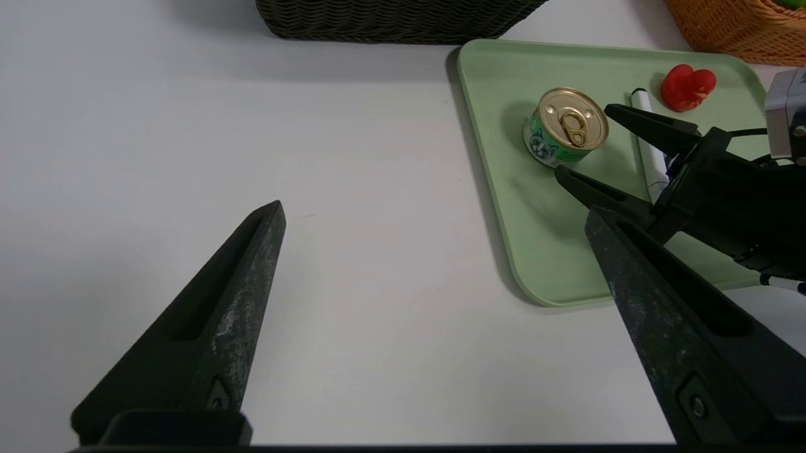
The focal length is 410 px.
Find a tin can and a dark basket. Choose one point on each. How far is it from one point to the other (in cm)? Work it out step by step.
Tin can: at (567, 129), depth ≈ 34.0 cm
Dark basket: at (368, 21), depth ≈ 35.1 cm
Gap across the image ≈ 19.4 cm
Depth gap = 35.1 − 34.0 = 1.1 cm
Straight-line distance = √(gap across the image² + depth gap²) = √(19.4² + 1.1²) = 19.4 cm
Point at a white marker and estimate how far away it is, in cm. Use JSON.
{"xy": [653, 158], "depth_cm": 38.2}
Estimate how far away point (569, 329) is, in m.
0.307
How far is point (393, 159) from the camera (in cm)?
33.5
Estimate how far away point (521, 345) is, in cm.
29.4
